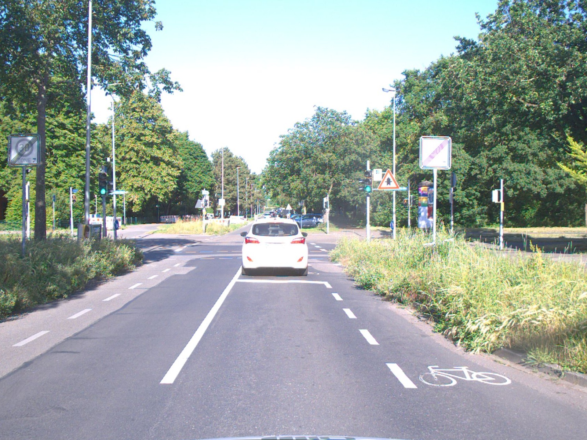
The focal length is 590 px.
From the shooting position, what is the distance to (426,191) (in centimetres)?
5296

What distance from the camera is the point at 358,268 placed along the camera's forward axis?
47.2 feet

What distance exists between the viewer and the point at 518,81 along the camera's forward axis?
25997mm

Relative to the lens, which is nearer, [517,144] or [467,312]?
[467,312]

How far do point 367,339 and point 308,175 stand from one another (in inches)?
1878

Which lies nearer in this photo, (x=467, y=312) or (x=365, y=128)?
(x=467, y=312)

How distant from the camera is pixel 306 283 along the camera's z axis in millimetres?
14177

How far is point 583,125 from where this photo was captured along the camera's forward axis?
28846 mm

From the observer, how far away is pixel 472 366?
20.9ft

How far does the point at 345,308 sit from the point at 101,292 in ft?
17.9

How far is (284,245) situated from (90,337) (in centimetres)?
767

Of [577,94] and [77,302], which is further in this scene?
[577,94]

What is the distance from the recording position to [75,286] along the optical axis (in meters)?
12.4

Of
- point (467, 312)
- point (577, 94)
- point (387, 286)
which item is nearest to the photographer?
point (467, 312)

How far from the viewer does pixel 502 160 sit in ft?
200

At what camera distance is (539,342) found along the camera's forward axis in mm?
6518

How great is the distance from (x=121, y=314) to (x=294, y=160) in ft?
155

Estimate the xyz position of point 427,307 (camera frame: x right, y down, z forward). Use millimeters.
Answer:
(2260, 1397, 10053)

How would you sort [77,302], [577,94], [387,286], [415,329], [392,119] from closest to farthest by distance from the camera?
1. [415,329]
2. [77,302]
3. [387,286]
4. [577,94]
5. [392,119]

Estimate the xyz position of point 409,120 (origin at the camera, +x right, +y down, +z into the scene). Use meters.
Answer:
(13.39, -10.93, 68.54)

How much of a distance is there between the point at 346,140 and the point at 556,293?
47.6m

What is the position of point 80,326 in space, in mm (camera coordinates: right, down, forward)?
(-3146, 1505, 8671)

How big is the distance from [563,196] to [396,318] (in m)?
60.7
